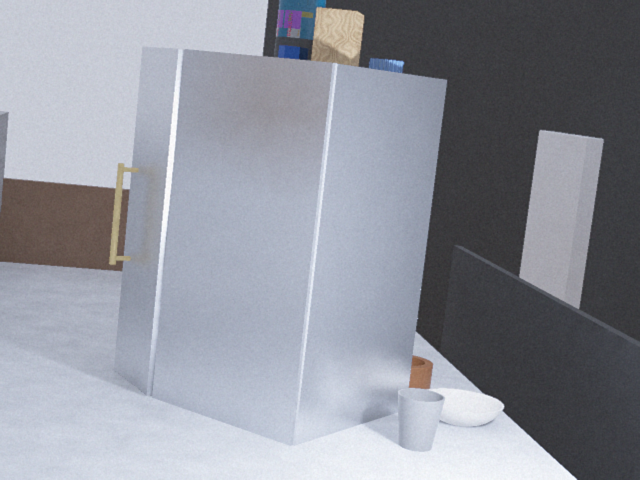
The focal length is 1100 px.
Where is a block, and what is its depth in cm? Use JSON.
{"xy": [337, 36], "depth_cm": 161.3}
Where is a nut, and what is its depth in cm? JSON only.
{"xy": [293, 52], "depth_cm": 163.8}
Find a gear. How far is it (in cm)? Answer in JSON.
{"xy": [386, 65], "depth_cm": 171.6}
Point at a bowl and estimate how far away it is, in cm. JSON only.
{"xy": [468, 404], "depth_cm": 189.6}
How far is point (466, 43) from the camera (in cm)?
590.4
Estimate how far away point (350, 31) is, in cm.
160.9
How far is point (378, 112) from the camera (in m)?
1.654
